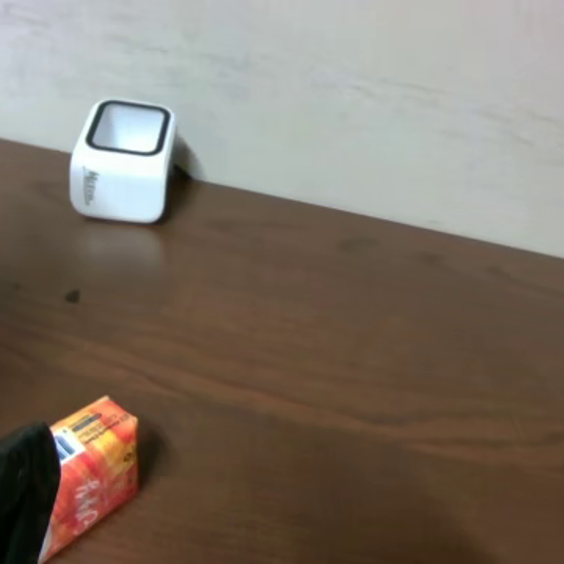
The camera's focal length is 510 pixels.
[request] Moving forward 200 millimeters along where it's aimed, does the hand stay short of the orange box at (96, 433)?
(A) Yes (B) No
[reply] (B) No
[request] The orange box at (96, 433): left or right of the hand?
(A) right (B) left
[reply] (B) left
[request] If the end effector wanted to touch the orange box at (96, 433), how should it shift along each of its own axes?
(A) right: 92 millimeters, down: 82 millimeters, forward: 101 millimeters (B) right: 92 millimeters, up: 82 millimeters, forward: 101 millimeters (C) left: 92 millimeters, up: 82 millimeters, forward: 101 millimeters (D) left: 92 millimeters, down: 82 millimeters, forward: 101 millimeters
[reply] (D) left: 92 millimeters, down: 82 millimeters, forward: 101 millimeters
